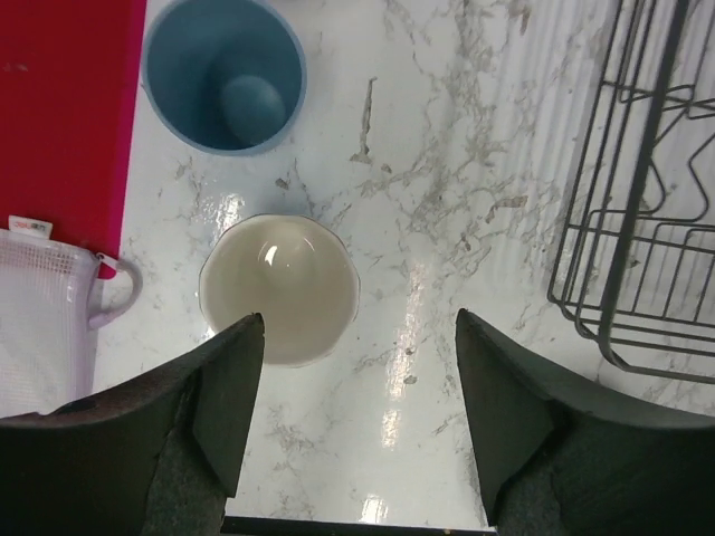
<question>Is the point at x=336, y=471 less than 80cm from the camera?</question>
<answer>Yes</answer>
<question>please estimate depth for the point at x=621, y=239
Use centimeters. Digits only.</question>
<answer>24.9</answer>
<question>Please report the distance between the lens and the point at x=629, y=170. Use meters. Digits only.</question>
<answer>0.359</answer>
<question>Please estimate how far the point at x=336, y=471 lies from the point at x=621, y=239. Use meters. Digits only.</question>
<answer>0.284</answer>
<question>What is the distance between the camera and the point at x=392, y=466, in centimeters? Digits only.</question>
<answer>37.8</answer>
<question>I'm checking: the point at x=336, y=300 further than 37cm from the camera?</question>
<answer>No</answer>
